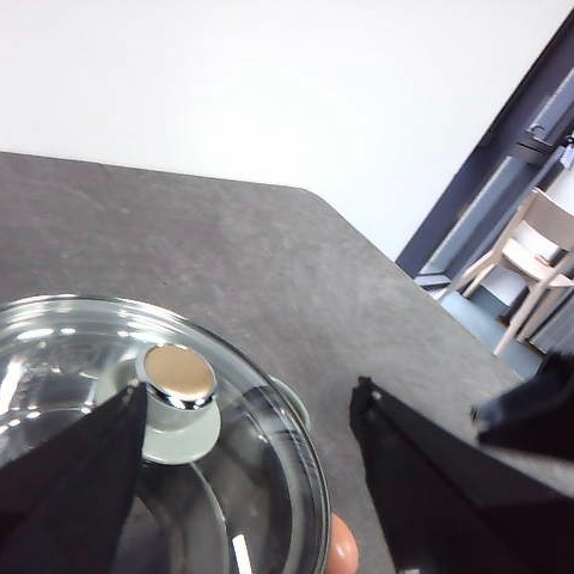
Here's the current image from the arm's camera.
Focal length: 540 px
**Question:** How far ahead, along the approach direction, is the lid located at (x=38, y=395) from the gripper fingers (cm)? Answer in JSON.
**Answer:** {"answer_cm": 19.5}

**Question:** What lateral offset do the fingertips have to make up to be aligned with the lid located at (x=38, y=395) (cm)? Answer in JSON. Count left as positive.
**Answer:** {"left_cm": 13.9}

